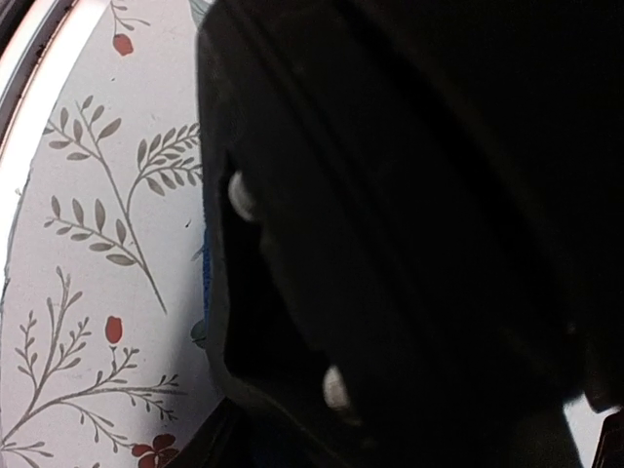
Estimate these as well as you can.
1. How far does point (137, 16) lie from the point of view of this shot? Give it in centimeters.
Its depth is about 8 centimeters.
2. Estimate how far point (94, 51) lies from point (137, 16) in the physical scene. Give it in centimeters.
I get 2 centimeters.
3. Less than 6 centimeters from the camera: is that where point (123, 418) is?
No.
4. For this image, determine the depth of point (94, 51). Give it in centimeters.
Point (94, 51) sits about 8 centimeters away.
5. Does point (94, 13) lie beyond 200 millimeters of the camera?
No.
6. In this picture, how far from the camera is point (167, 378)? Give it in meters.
Approximately 0.09 meters.
